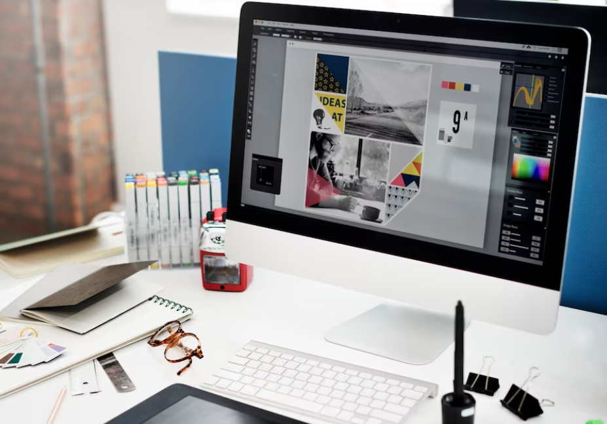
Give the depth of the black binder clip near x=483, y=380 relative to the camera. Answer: Approximately 4.2 ft.
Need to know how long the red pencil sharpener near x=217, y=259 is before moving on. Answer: Approximately 0.4 ft.
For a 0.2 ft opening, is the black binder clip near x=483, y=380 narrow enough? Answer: Yes.
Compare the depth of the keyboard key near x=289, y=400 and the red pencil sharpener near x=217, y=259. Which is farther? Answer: The red pencil sharpener.
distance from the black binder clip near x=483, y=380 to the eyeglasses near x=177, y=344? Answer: Approximately 1.3 ft.
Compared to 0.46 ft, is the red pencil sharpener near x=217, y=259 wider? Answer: No.
